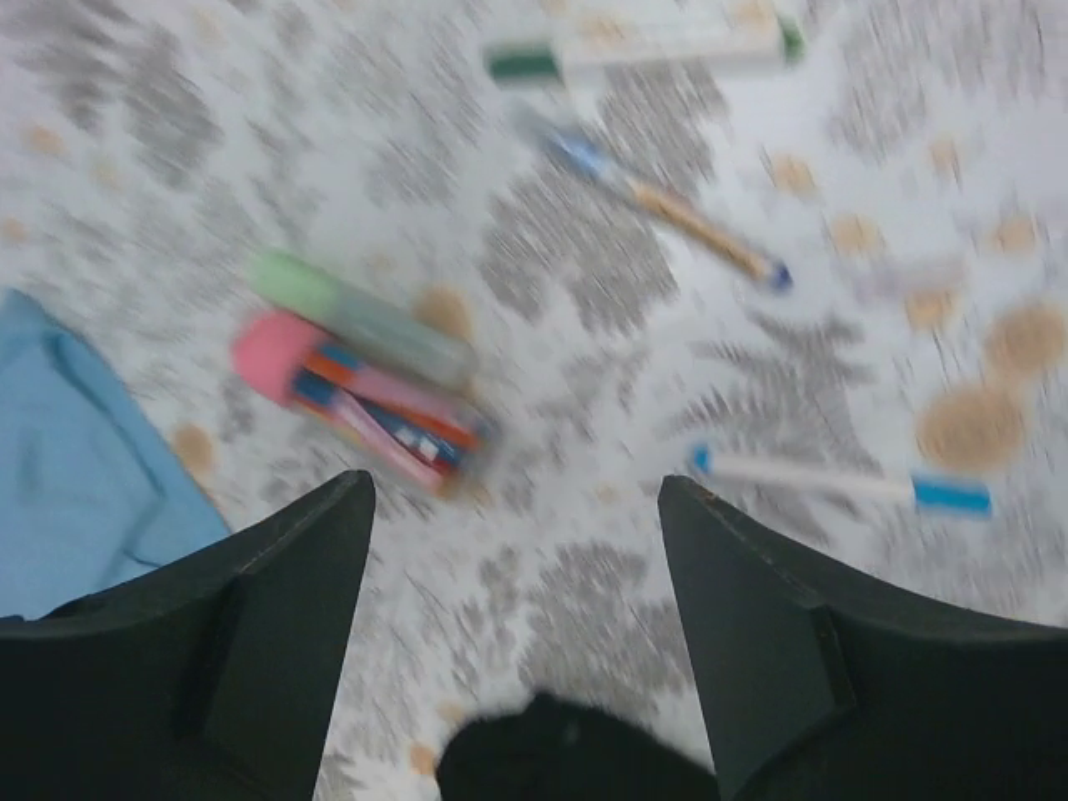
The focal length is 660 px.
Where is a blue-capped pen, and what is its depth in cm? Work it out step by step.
Position in the image: (931, 493)
Edge pixels: (692, 460), (989, 501)
Span in the image = √((989 - 692)² + (501 - 460)²) = 300 px
Physical span ≈ 12.7 cm
Depth = focal length · physical span / span in the image = 660 · 12.7 / 300 = 27.9 cm
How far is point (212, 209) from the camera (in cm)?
33.5
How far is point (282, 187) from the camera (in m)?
0.322
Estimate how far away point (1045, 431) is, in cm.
26.8
